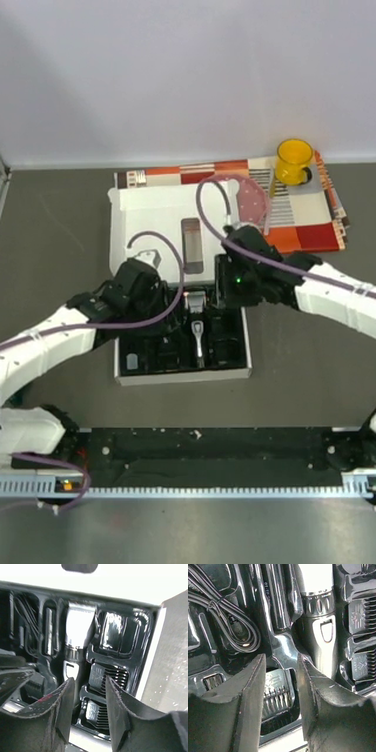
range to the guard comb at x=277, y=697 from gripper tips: 5.5 centimetres
